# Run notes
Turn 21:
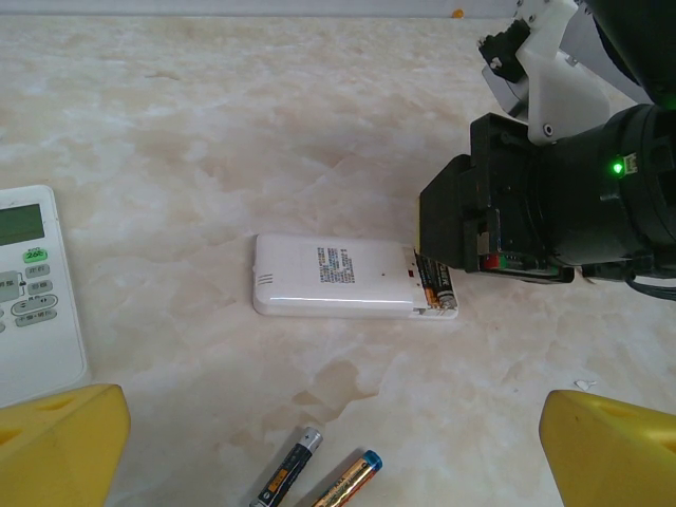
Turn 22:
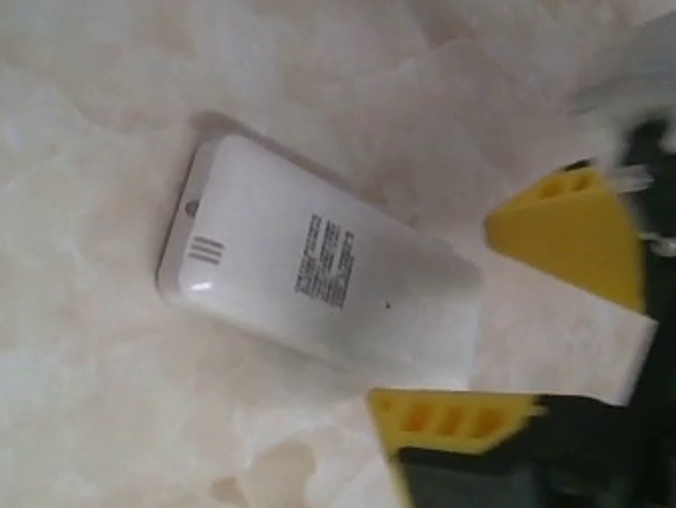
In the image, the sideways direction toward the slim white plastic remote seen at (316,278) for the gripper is left.
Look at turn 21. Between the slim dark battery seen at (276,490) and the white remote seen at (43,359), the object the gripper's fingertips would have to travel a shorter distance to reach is the slim dark battery.
